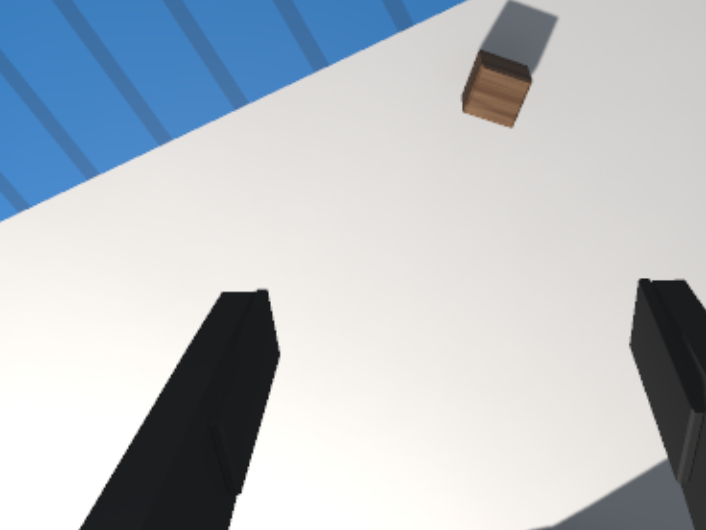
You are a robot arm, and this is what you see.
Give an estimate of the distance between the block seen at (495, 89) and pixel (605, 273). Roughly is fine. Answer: I get 0.10 m.
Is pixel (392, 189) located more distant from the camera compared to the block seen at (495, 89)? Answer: yep
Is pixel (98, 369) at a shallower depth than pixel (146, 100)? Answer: nope
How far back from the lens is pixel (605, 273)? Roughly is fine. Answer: Pixel (605, 273) sits about 0.26 m away.
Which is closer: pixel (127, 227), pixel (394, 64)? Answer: Looks like pixel (394, 64).
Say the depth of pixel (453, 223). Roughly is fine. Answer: It's roughly 0.26 m from the lens.
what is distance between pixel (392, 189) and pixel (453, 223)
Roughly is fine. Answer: Roughly 0.03 m in a straight line.
